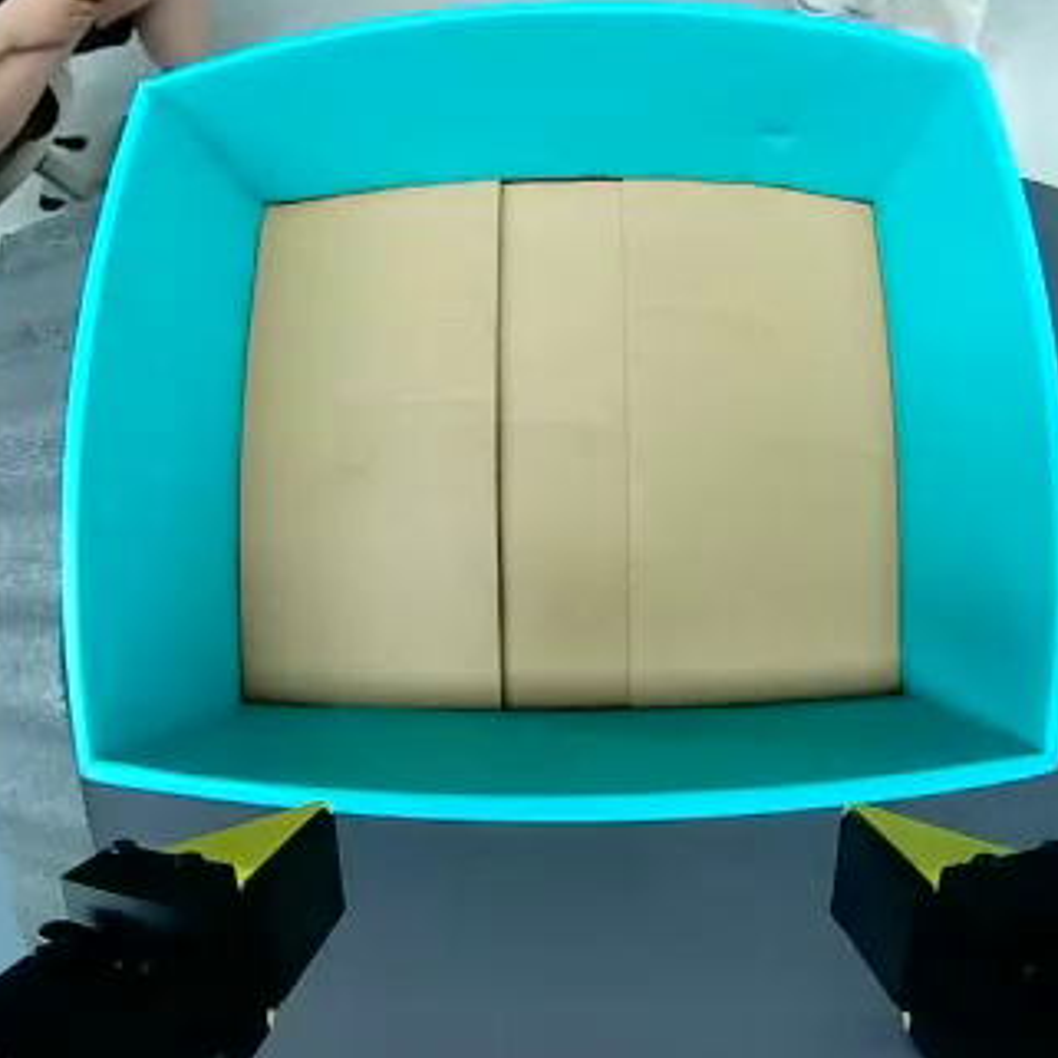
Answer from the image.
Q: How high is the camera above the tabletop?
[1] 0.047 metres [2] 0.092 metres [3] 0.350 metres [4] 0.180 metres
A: 3
